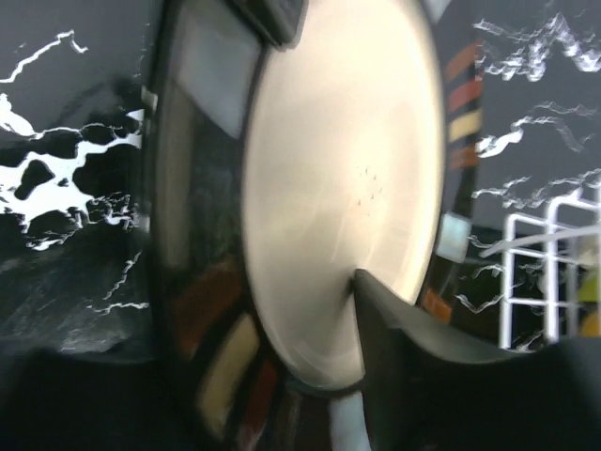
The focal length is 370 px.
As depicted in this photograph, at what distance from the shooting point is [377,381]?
0.100 meters

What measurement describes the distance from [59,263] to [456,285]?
21.3 centimetres

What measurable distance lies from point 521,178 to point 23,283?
0.299 m

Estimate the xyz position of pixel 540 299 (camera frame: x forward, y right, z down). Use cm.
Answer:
(25.5, 16.5, 4.9)

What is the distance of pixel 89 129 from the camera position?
0.160 meters

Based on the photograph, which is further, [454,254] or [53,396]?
[454,254]

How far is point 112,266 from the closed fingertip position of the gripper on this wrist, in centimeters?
8.2

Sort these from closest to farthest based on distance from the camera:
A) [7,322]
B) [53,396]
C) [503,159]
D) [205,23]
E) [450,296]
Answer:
[53,396]
[205,23]
[7,322]
[450,296]
[503,159]

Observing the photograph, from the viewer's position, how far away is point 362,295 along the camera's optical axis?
0.400 ft

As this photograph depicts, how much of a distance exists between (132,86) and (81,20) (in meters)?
0.036

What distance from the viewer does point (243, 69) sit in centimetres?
7.6

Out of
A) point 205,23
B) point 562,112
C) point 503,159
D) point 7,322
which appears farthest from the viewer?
point 562,112

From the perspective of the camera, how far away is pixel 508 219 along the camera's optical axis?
0.251 metres

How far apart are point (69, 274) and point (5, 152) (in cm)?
5.6

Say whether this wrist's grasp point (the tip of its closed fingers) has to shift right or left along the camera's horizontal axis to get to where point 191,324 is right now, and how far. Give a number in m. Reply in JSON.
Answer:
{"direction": "left", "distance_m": 0.022}

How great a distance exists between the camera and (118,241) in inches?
6.31

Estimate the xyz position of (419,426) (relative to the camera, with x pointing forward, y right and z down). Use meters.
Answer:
(0.066, 0.021, 0.036)

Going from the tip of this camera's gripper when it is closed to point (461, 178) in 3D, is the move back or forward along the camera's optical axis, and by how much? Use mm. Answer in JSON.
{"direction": "forward", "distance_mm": 91}

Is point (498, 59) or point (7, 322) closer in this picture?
point (7, 322)

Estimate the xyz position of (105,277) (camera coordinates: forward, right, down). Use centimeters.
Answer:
(15.7, -8.5, 2.1)

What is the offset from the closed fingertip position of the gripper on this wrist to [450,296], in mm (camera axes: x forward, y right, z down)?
(77, 92, 22)

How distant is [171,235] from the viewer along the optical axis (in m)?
0.066

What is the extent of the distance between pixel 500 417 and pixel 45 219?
17.1cm

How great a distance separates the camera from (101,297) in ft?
0.511

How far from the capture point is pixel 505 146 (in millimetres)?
259

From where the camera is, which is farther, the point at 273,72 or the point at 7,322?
the point at 7,322
